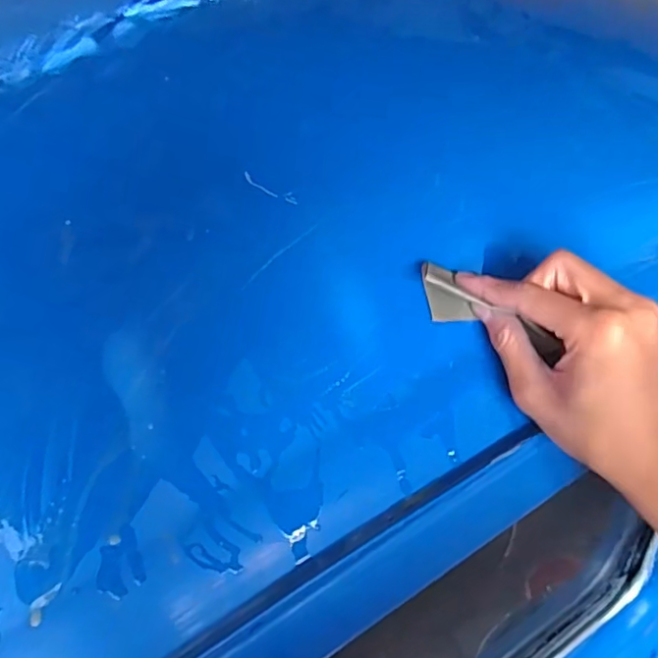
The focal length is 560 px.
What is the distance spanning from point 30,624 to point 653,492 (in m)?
0.280

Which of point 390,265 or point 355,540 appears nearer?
point 355,540

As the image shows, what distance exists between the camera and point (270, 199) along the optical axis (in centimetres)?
33.4

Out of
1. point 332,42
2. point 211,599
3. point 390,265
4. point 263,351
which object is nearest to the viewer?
point 211,599

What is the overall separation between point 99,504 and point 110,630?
0.167 ft

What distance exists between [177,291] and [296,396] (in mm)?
83

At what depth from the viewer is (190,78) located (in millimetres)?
401

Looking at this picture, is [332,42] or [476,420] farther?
[332,42]

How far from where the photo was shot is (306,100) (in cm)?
40.0

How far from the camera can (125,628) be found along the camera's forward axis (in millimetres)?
250

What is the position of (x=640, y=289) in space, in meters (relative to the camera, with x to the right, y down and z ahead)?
(0.210, -0.027, 0.376)

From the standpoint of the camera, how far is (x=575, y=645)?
23.23 inches

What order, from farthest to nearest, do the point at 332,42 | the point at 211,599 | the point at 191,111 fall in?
the point at 332,42, the point at 191,111, the point at 211,599

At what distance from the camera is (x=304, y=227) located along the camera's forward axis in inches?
12.87

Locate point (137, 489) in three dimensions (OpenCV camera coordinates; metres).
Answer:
(-0.086, 0.072, 0.263)

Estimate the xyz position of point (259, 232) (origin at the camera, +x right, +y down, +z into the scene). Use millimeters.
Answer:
(-40, -56, 321)

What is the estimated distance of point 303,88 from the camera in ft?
1.342

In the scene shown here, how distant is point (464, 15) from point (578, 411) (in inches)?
16.17

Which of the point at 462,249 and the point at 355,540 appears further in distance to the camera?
the point at 462,249

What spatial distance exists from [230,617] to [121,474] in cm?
7.9

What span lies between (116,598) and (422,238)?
0.240m

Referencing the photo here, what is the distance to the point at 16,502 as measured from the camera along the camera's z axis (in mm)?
253

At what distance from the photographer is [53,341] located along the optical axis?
27.7 centimetres
